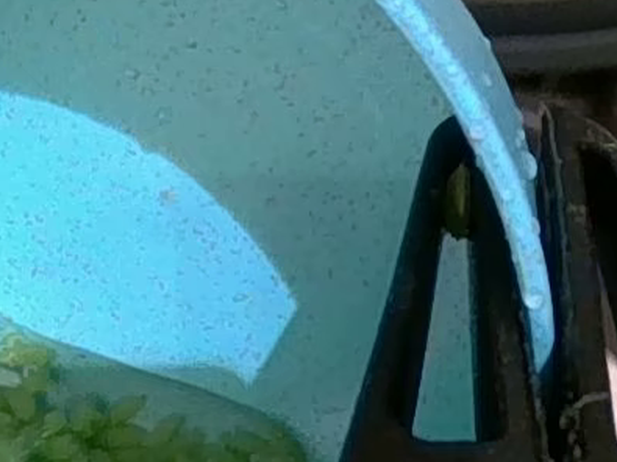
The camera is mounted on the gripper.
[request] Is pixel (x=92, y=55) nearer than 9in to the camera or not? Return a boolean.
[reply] true
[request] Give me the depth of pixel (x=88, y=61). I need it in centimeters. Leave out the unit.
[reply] 16.5
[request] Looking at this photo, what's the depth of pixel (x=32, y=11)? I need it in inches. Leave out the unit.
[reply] 6.2
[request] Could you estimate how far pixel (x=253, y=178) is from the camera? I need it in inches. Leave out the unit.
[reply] 6.7
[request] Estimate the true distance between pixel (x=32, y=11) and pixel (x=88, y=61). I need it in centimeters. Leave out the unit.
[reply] 1.2
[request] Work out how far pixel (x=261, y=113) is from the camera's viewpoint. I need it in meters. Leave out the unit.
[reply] 0.162
